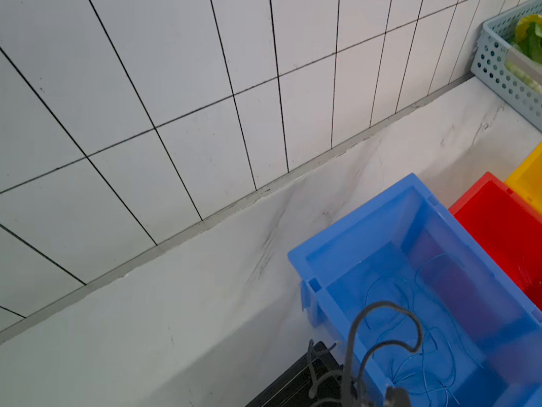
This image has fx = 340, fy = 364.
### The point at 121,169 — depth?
Its depth is about 13.3 inches.

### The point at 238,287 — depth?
Its depth is about 15.7 inches.

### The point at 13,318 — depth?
Its depth is about 15.6 inches.

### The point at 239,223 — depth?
Its depth is about 17.3 inches.

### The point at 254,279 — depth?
Its depth is about 15.8 inches.

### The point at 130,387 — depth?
Its depth is about 14.2 inches.

